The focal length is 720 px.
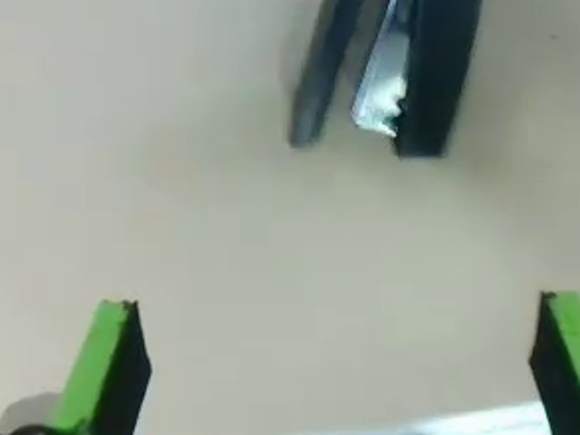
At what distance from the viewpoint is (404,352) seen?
12.37 inches

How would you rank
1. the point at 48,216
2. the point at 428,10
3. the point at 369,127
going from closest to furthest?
the point at 428,10 → the point at 369,127 → the point at 48,216

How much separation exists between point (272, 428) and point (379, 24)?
21.3 centimetres

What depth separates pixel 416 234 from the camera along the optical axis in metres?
0.283

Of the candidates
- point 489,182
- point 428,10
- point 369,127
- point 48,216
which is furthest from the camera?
point 48,216

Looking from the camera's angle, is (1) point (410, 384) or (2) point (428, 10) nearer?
(2) point (428, 10)

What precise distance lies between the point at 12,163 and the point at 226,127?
0.316ft

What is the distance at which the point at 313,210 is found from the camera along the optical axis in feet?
0.927

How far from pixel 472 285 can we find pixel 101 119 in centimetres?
16.6

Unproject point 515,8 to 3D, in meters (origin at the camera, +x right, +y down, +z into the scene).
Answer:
(0.080, -0.072, 0.235)

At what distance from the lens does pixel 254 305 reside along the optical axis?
0.309 m

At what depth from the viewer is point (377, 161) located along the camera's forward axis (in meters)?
0.269

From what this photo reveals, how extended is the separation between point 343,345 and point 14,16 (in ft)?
0.642

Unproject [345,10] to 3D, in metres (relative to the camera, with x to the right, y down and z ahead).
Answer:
(0.017, -0.062, 0.209)

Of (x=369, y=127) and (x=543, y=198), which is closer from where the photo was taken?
(x=369, y=127)

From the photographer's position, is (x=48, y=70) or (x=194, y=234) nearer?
(x=48, y=70)

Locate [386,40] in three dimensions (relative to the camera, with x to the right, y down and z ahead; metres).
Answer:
(0.031, -0.056, 0.221)

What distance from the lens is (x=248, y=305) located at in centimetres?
30.9

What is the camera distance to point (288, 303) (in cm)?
30.6

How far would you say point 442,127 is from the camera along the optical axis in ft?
0.753

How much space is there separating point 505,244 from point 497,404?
9.2cm

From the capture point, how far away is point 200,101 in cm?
26.4

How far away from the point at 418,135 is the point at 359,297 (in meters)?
0.093
